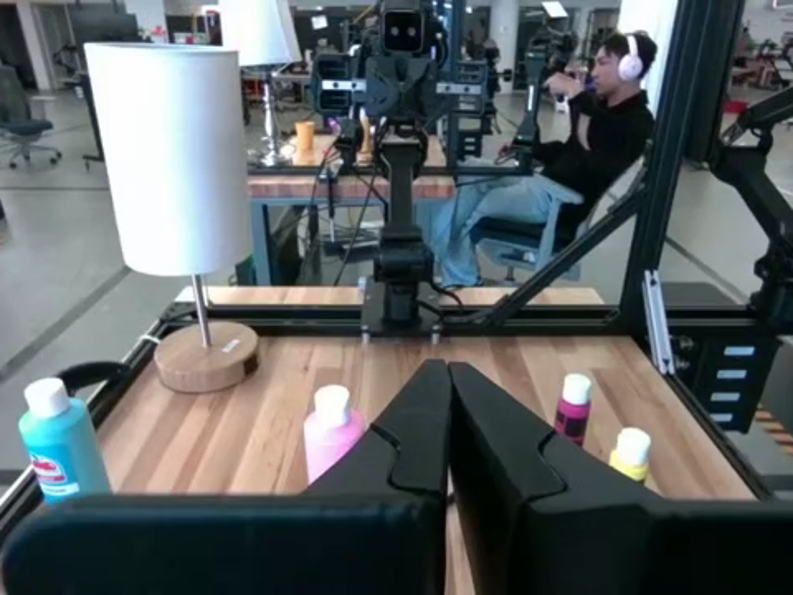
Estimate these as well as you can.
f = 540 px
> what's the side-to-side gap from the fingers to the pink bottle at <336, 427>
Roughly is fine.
Left 6 centimetres.
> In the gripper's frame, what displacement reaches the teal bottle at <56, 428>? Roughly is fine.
Left 29 centimetres / down 19 centimetres / forward 27 centimetres.
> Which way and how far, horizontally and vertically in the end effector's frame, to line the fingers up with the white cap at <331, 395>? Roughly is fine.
Left 7 centimetres / down 16 centimetres.
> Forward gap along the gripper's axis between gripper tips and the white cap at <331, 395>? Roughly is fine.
27 centimetres.
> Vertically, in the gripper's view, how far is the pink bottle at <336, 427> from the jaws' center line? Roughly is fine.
Down 18 centimetres.
